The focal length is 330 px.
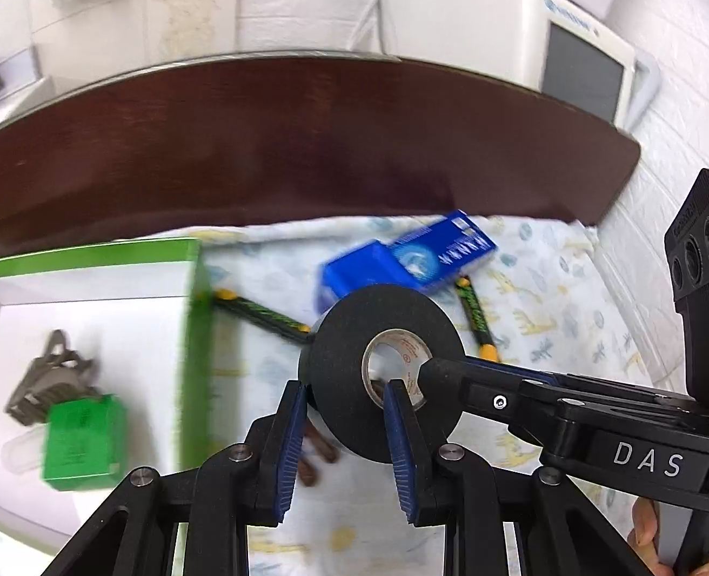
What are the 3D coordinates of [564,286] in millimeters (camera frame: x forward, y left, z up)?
(323, -238, 5)

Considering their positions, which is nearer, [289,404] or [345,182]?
[289,404]

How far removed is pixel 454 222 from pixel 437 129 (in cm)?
9.2

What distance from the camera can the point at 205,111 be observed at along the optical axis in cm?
17.8

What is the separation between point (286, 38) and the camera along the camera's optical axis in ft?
1.78

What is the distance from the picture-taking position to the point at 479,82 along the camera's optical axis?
7.86 inches

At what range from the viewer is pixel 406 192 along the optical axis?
279mm

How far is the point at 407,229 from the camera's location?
298 millimetres

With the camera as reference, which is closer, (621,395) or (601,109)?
(621,395)

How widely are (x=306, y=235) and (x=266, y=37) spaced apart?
560 mm

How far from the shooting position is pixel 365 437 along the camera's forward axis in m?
0.11

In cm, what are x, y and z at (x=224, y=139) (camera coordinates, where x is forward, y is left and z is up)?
(20.0, 8.8, 10.3)

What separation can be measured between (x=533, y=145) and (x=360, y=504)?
32.4cm

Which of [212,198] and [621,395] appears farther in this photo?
[212,198]

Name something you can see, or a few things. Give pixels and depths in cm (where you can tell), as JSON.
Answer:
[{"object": "grey clip", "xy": [53, 378]}, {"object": "green-rimmed box", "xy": [80, 253], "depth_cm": 18.2}, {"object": "small green carton", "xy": [82, 443], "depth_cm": 13.1}, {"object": "printed bed sheet", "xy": [555, 323], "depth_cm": 29.0}]

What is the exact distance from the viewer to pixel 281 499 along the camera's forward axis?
6.5 centimetres

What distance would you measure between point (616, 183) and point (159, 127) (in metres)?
0.49

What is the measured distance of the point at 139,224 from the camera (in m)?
0.23
